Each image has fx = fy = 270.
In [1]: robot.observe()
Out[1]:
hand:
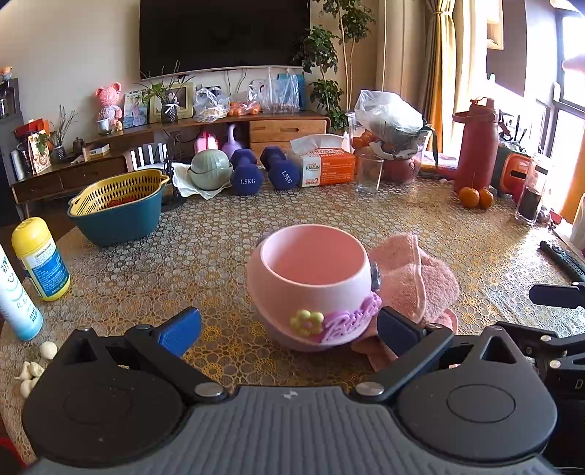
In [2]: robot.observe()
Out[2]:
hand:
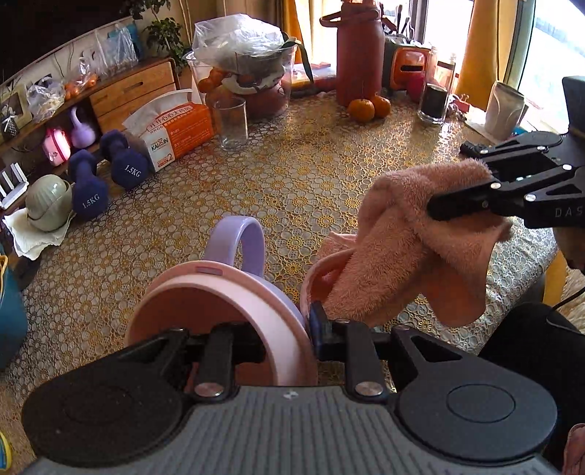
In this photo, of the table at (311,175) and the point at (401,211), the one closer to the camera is the point at (401,211).
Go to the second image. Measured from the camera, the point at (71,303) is 24.5 cm away.
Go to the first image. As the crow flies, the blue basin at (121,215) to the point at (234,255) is 17.6 cm.
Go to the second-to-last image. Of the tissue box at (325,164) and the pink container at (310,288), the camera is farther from the tissue box.
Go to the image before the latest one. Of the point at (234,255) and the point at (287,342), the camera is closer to the point at (287,342).
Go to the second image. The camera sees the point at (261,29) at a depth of 39.4 cm.
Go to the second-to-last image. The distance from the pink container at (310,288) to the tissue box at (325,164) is 42.2 cm.
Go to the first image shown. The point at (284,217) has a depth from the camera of 45.7 cm.
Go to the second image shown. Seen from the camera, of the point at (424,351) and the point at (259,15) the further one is the point at (259,15).
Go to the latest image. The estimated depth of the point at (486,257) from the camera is 12.4 cm.
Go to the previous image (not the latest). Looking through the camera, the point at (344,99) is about 167.4 cm away.
